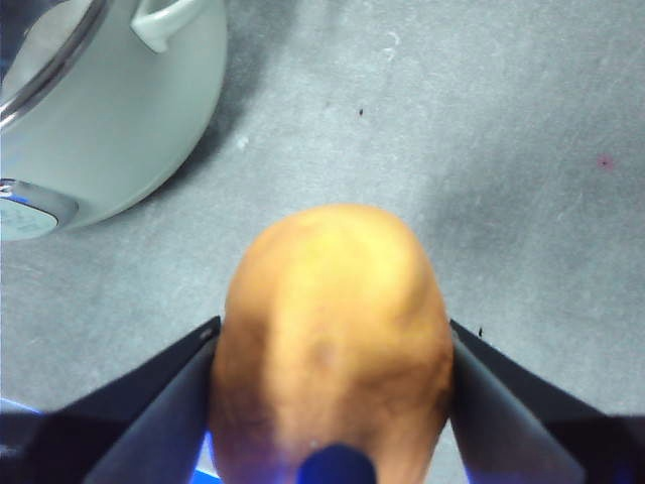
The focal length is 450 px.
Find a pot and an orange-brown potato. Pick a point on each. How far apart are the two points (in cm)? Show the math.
Pot: pixel (122, 121), depth ≈ 23.8 cm
Orange-brown potato: pixel (333, 292), depth ≈ 9.1 cm
Gap in the image plane ≈ 13.1 cm
Depth gap = 23.8 - 9.1 = 14.7 cm
Total distance = √(gap in the image plane² + depth gap²) = √(13.1² + 14.7²) = 19.7 cm
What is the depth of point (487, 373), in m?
0.097
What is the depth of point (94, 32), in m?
0.198
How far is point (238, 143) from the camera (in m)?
0.326
